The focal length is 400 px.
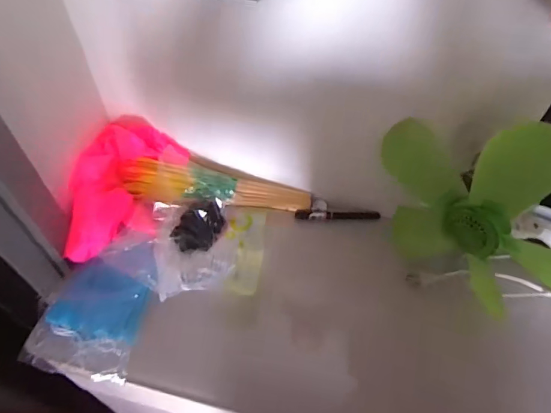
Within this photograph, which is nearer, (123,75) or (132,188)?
(123,75)

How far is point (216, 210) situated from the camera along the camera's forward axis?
625mm

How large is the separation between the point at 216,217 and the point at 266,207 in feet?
0.284

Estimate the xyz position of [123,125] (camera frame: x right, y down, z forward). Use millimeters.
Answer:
(-238, -128, 626)

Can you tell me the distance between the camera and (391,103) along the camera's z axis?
50.6cm

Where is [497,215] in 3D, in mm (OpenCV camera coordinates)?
(252, 11, 453)

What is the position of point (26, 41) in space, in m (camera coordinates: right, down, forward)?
(-0.289, -0.191, 0.461)

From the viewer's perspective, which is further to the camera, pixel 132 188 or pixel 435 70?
pixel 132 188

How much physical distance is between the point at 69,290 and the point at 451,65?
56.1 centimetres

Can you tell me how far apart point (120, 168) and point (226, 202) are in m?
0.169

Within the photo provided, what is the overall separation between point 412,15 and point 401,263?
387mm

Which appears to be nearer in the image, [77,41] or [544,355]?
[77,41]

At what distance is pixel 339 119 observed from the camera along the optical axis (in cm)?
55.4

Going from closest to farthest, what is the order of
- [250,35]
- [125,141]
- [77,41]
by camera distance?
[250,35] < [77,41] < [125,141]

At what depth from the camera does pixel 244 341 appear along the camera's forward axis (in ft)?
2.238

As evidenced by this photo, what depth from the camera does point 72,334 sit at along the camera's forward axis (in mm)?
518

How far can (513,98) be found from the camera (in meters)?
0.428

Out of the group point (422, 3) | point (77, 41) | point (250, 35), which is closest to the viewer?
point (422, 3)

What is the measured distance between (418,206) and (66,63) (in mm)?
529

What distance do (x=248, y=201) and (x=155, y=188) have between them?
150 mm

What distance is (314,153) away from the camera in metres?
0.611

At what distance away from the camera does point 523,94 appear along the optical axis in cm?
42.7

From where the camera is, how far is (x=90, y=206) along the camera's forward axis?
57.0 centimetres
